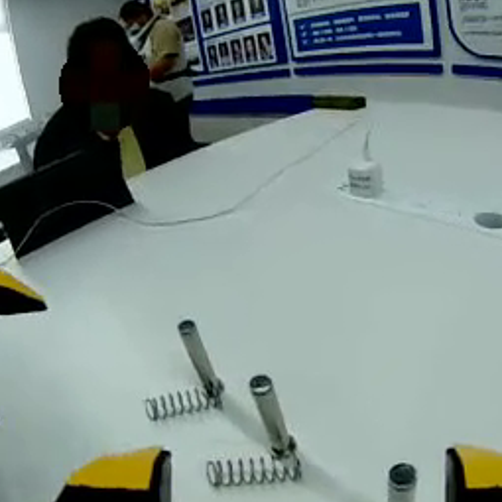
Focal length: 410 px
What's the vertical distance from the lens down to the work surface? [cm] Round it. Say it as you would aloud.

twenty centimetres

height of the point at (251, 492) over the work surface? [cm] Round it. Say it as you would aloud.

zero centimetres

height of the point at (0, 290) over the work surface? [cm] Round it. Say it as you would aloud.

eleven centimetres

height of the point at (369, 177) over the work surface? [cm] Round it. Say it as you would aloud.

three centimetres

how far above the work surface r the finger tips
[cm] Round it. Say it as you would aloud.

nine centimetres

